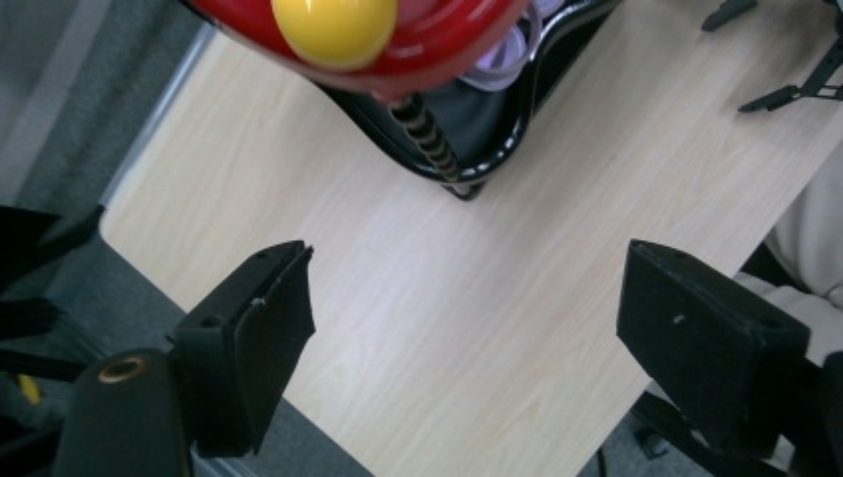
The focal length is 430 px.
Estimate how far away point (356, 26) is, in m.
0.10
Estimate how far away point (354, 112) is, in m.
0.32
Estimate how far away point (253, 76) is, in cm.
48.5
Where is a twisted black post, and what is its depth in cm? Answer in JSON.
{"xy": [428, 128], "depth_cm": 21.7}
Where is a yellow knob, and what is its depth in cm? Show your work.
Position in the image: (335, 28)
Edge pixels: (283, 35), (390, 35)
Span in the image = 390 - 283 = 107 px
Physical span ≈ 2.6 cm
Distance from the camera = focal length * physical span / span in the image = 430 * 2.6 / 107 = 10.4 cm
